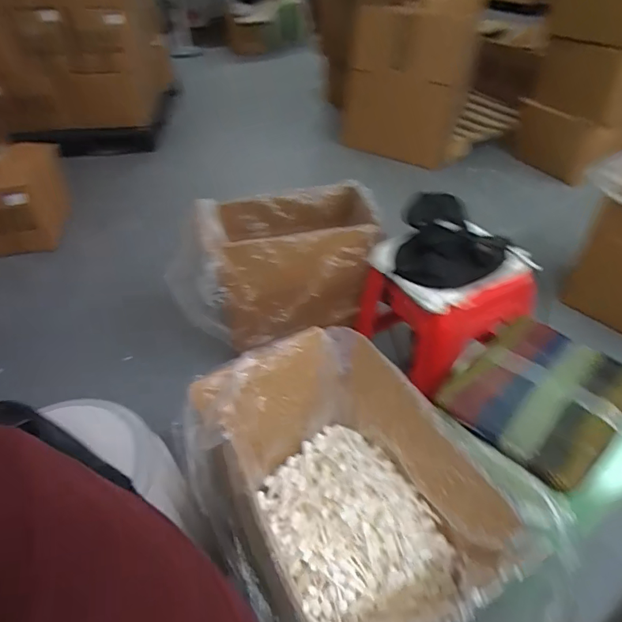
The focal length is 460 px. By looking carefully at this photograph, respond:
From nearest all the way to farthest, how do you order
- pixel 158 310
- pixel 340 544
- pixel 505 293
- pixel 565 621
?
pixel 565 621 < pixel 340 544 < pixel 505 293 < pixel 158 310

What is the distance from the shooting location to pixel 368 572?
0.849 meters

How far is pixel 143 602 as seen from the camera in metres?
0.185

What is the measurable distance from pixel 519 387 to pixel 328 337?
36.2cm

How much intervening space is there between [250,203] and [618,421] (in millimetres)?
1034

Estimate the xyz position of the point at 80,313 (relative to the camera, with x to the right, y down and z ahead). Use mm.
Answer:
(-1027, 12, 2019)

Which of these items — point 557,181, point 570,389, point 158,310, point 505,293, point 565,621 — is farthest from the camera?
point 557,181

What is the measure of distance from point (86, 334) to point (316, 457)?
1452 mm

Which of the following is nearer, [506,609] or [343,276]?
[506,609]

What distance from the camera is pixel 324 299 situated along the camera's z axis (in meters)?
1.286

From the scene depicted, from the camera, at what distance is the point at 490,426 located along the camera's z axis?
2.417ft

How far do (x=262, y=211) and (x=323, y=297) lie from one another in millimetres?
331

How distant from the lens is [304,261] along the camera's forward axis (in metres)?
1.222

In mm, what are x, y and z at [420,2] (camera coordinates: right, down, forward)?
(566, -1598, 2345)

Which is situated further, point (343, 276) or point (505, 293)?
point (343, 276)

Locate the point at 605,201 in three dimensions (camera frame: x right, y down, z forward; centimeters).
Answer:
(100.2, -37.4, 155.5)

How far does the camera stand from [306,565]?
2.957 ft

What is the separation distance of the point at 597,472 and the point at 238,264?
885mm

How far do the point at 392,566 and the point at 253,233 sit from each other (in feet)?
3.232

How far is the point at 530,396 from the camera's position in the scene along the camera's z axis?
0.767 metres

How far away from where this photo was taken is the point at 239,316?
4.173ft

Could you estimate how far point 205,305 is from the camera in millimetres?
1230

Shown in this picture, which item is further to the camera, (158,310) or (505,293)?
(158,310)
